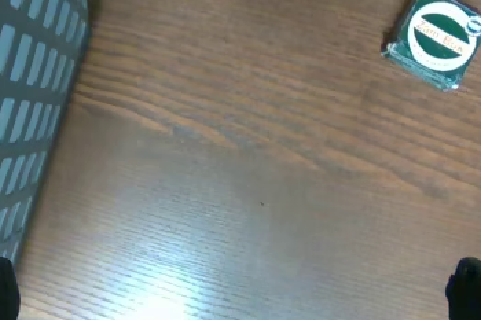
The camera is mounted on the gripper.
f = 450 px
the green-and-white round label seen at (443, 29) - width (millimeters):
56
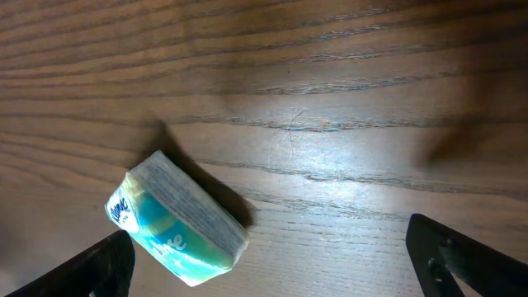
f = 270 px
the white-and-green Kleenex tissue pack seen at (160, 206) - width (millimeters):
44
